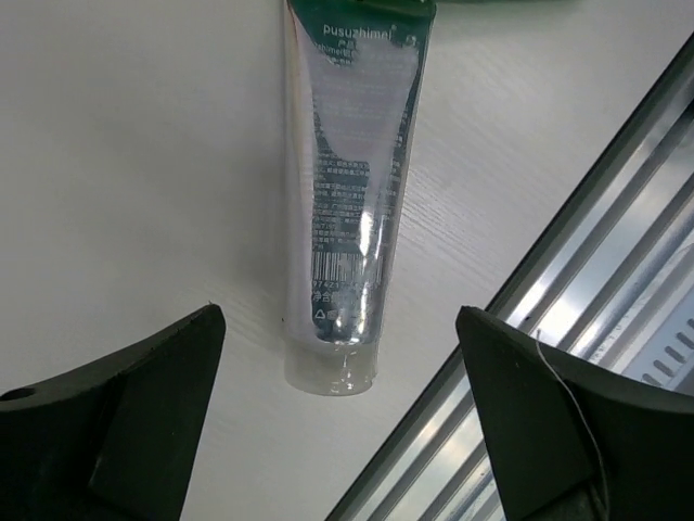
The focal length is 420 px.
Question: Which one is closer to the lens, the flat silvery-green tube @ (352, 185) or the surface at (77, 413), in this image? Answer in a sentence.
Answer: The surface at (77, 413) is nearer.

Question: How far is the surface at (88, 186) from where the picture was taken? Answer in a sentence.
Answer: It's roughly 213mm from the lens.

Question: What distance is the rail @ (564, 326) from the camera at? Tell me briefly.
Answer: 257mm.

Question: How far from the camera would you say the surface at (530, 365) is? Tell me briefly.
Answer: Roughly 94mm from the viewpoint.

